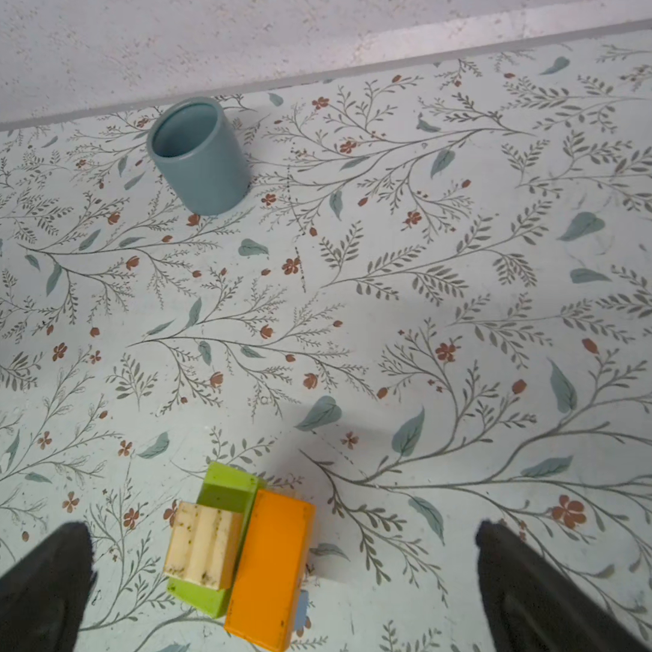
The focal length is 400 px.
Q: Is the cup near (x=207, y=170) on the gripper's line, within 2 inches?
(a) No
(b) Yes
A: (a)
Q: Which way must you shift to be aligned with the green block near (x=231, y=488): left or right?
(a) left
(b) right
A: (a)
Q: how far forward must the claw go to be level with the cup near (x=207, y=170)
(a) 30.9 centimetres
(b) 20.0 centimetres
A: (a)
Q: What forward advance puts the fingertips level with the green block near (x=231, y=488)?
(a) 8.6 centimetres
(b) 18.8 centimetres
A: (a)
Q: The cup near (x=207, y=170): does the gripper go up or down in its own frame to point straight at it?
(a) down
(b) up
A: (b)
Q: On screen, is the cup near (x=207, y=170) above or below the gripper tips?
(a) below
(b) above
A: (b)
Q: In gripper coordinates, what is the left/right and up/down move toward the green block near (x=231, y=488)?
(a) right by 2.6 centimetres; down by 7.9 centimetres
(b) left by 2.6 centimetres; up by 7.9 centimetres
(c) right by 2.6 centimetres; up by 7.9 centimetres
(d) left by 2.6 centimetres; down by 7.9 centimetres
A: (d)
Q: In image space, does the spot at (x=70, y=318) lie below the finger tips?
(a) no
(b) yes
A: (a)
